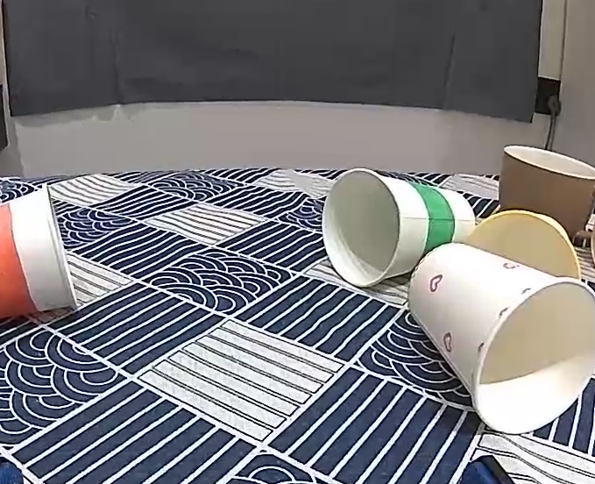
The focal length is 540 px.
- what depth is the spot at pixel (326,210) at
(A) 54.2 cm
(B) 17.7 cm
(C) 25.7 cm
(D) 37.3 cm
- (D)
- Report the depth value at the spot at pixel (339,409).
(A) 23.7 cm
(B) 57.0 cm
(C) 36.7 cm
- (A)
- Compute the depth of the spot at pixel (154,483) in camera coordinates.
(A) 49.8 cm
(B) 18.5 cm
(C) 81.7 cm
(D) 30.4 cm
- (B)
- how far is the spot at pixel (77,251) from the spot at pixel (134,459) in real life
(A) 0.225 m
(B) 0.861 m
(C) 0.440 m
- (A)
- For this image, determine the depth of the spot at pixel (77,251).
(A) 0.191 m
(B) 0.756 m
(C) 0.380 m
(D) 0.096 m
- (C)
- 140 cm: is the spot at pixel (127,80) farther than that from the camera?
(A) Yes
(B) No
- (B)
